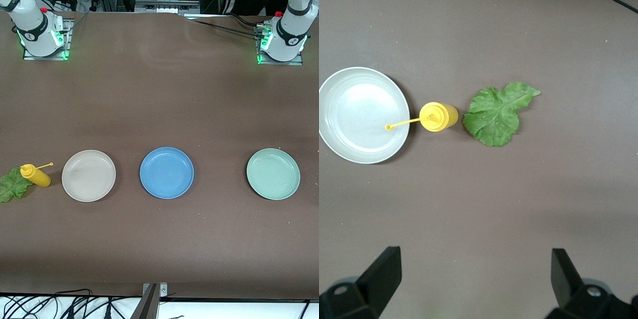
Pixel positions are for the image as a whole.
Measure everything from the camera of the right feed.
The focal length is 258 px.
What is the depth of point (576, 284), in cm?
11.3
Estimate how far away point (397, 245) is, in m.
0.610
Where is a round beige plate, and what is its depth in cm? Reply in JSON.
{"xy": [362, 114], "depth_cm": 54.9}
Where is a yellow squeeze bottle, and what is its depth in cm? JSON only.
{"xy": [437, 117], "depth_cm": 40.7}
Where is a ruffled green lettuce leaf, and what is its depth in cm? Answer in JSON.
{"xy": [497, 115], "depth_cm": 53.8}
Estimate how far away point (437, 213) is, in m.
0.596
